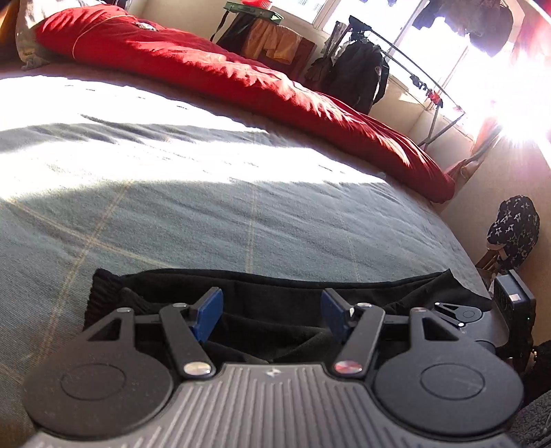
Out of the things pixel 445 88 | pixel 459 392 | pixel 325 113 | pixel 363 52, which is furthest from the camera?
pixel 445 88

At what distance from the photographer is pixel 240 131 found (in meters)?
0.547

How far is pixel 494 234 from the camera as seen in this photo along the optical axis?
105.1cm

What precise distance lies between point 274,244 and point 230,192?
0.325 feet

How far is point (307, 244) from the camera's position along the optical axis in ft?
1.124

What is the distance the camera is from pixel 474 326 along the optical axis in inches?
9.41

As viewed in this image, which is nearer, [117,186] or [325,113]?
[117,186]

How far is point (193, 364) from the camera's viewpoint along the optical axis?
0.062 metres

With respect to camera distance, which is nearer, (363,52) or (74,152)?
(74,152)

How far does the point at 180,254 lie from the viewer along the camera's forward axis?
0.781 feet

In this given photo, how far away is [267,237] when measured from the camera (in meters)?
0.316

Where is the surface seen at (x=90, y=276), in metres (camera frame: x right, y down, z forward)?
(-0.152, 0.036, 0.172)

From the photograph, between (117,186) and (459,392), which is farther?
(117,186)

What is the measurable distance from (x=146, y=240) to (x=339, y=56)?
6.765 feet

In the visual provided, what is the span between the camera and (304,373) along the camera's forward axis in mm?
60

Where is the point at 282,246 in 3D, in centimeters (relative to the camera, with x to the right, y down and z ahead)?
(1.2, 1.6, 31.7)

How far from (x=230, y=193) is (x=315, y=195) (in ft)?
0.588

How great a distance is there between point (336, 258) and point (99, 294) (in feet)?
0.960

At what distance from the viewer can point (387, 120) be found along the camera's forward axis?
7.972 feet

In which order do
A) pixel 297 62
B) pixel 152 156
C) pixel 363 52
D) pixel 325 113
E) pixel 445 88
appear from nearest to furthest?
1. pixel 152 156
2. pixel 325 113
3. pixel 363 52
4. pixel 297 62
5. pixel 445 88

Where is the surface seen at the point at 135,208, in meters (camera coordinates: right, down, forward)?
(-0.148, -0.026, 0.248)

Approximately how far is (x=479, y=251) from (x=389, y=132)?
1.216 m

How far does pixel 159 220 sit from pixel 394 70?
274.2 centimetres
